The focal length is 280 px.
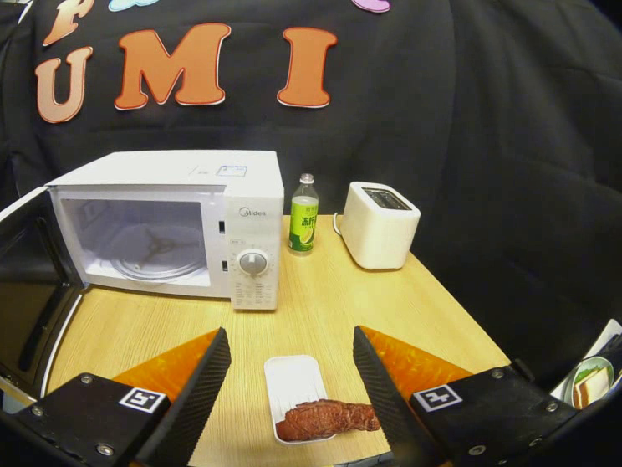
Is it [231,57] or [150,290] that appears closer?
[150,290]

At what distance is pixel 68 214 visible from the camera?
1.131 ft

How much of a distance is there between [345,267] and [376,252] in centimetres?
8.7

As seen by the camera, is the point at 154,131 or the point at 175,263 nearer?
the point at 175,263

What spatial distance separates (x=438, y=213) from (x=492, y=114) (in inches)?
19.29

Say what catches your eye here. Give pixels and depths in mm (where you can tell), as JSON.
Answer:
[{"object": "white toaster", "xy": [379, 224], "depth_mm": 558}, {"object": "white microwave", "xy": [187, 173]}, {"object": "white tray", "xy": [294, 383], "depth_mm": 318}, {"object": "green bottle", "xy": [302, 216], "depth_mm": 615}]

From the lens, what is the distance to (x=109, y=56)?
19.75 inches

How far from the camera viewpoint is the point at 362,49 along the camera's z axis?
677 mm

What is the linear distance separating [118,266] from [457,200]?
1063mm

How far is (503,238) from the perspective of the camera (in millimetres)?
708

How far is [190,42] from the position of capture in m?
0.560

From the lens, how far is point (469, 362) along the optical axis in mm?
353

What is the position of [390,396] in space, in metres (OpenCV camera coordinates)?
(0.032, 0.072, 0.082)

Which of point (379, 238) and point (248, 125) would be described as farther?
point (248, 125)

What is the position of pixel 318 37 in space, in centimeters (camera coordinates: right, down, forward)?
(4.0, -70.0, 63.5)

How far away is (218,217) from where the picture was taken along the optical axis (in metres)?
0.365

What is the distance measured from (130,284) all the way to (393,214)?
55.8cm

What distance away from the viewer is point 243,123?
2.472ft
